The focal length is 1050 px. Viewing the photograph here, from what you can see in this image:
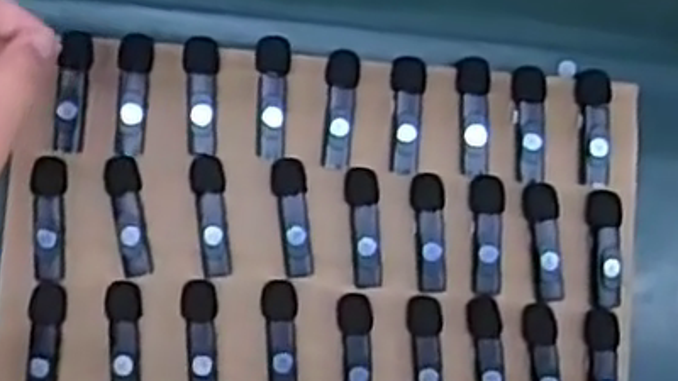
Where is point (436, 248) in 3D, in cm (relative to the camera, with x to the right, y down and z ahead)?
(5.3, 3.1, 58.6)

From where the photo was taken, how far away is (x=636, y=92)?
613mm

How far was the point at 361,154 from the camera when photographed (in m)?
0.582

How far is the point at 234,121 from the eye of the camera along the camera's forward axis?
571 millimetres

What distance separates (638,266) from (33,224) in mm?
339

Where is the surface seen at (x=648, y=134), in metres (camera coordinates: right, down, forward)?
(0.182, -0.034, 0.631)

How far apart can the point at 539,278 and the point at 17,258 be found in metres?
0.284

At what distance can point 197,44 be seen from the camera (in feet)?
1.877

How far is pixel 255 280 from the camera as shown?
573mm

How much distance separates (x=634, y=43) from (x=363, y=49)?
0.174 m

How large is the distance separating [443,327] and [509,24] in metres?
0.178

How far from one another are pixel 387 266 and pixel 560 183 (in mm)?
110

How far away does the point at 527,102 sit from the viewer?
59.5 centimetres

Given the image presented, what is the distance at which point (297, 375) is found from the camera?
572 mm

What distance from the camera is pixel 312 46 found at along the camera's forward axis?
1.904ft

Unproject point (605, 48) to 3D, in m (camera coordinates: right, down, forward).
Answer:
(0.159, -0.085, 0.631)

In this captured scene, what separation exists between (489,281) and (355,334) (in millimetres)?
80

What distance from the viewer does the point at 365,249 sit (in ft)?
1.905
